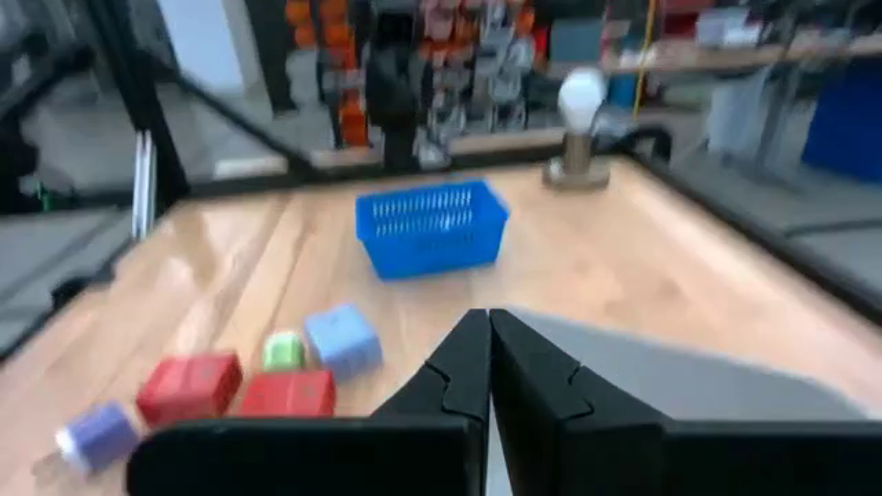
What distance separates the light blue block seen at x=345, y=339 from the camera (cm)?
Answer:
33.8 centimetres.
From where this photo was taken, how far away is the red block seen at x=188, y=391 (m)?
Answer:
0.301 metres.
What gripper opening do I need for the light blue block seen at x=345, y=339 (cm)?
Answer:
4.5 centimetres.
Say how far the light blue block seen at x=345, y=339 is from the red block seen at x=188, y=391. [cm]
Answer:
11.0 centimetres.
